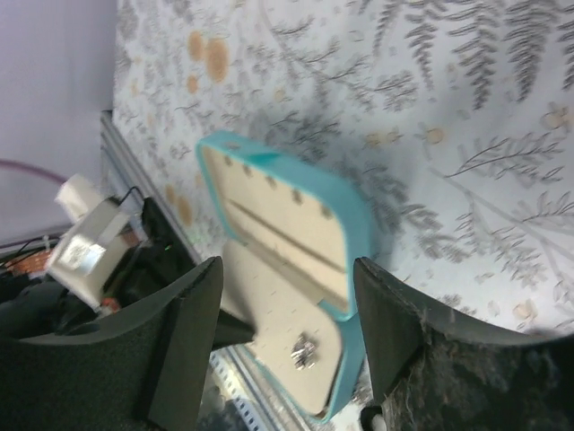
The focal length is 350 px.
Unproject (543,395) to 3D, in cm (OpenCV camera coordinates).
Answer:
(3.2, 2.2, 4.4)

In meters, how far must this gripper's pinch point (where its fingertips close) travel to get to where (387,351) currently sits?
0.06

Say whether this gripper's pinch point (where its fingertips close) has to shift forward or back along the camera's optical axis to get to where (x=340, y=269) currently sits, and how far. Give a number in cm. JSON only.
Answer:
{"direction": "forward", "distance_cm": 8.9}

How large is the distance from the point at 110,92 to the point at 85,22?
11.9 centimetres

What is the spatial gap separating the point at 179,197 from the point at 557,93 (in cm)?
40.7

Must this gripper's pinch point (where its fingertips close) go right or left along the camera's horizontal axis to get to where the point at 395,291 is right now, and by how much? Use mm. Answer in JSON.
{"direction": "right", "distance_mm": 31}

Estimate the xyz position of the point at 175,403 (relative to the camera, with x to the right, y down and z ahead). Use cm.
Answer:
(-3.0, 4.8, 9.1)

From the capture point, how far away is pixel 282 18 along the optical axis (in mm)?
264

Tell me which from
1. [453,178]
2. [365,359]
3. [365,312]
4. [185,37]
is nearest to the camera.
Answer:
[365,312]

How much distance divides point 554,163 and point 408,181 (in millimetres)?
75

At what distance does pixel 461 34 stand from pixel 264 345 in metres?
0.28

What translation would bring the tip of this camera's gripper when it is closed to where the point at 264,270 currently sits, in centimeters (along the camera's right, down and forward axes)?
(-2.1, 2.4, 14.7)

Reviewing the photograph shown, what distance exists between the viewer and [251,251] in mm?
310

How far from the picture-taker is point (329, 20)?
0.23m

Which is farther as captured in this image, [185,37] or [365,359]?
[185,37]

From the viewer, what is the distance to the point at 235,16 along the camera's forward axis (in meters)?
0.30

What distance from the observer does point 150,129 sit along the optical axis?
484 mm

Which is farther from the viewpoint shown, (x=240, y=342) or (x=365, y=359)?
(x=240, y=342)

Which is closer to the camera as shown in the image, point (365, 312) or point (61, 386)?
point (61, 386)

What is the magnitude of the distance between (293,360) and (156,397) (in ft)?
0.74

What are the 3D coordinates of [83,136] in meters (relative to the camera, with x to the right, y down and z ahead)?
(-0.374, -0.150, 0.630)

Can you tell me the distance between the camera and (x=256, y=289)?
30.9 cm

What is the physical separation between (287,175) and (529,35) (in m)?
0.13

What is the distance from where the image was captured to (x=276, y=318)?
11.57 inches

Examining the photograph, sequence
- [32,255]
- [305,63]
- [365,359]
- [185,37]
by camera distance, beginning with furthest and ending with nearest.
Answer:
[32,255], [185,37], [365,359], [305,63]

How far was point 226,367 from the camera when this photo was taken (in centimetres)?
47.5

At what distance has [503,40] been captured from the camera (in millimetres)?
166
